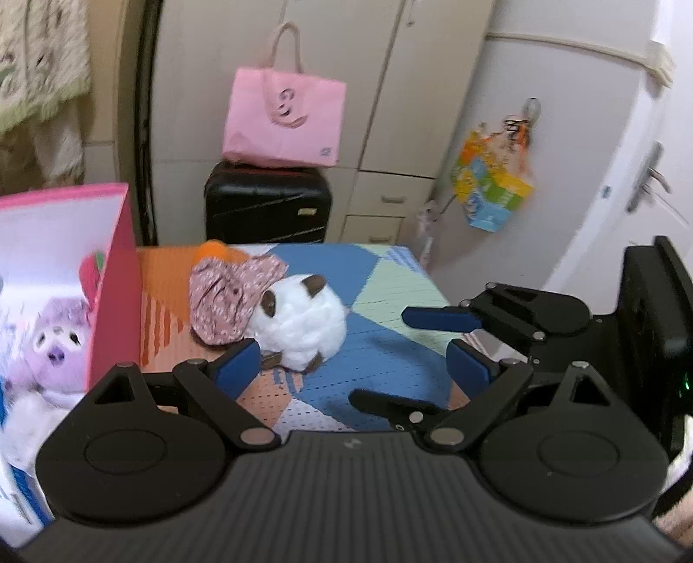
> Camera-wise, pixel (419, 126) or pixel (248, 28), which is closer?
That would be pixel (248, 28).
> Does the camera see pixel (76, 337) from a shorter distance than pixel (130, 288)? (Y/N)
Y.
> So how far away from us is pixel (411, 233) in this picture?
Its depth is about 1249 mm.
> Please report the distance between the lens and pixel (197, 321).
It's about 226 mm away.
